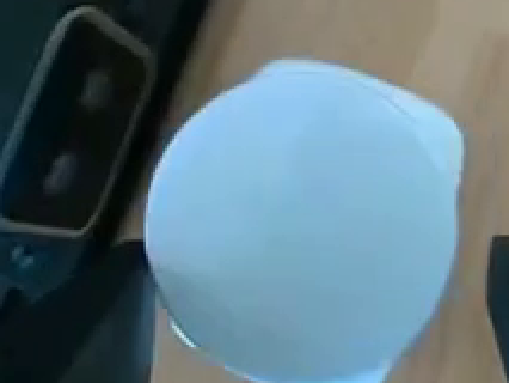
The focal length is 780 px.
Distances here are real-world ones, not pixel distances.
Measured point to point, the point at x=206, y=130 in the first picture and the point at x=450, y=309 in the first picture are 90 mm apart.
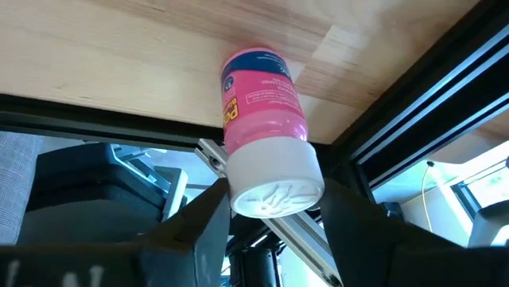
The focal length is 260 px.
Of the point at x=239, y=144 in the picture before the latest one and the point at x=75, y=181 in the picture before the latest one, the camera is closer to the point at x=239, y=144 in the picture before the latest one.
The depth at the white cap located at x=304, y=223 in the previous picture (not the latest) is 100 mm.
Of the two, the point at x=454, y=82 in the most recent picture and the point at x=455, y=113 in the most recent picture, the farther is the point at x=455, y=113 in the most recent picture.
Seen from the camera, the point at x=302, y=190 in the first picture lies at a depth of 100 mm.
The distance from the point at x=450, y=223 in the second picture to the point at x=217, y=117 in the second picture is 3101 mm.
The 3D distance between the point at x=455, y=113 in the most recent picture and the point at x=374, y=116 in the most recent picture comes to 55 mm.
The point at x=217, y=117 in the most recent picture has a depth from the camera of 183 mm.
